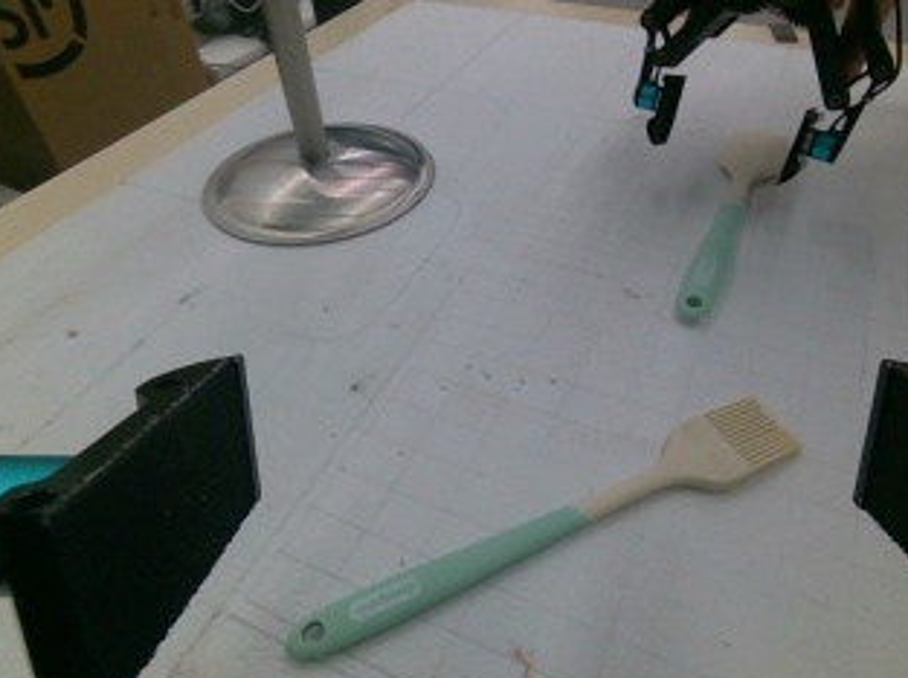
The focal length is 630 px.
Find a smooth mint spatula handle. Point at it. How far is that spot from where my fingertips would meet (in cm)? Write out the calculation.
Where the fingertips would meet: pixel (547, 388), depth ≈ 11.4 cm
Smooth mint spatula handle: pixel (410, 592), depth ≈ 21.3 cm
Ahead = object depth − fingertip depth = 21.3 − 11.4 = 9.9 cm
Right of the fingertips ≈ -3.8 cm
Down from the fingertips ≈ 7.6 cm
Straight-line distance = √(ahead² + right² + down²) = √(9.9² + (-3.8)² + 7.6²) = 13.0 cm
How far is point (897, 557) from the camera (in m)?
0.222
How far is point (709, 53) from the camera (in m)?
0.547
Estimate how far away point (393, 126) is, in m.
0.463
